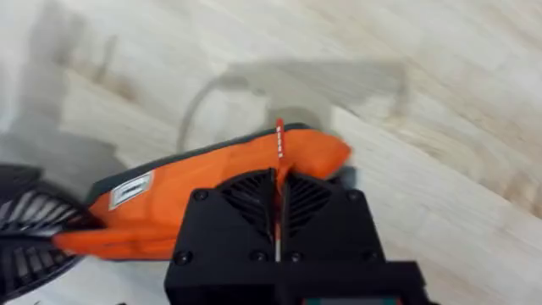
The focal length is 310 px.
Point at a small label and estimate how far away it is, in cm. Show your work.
Location: (134, 186)
Opposite edges: (110, 200), (151, 177)
Size in the image = √((151 - 110)² + (200 - 177)²) = 47 px
True size ≈ 3.7 cm
Depth = focal length · true size / size in the image = 310 · 3.7 / 47 = 24.4 cm
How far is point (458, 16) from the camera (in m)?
0.28
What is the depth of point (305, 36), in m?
0.28
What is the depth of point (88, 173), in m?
0.29
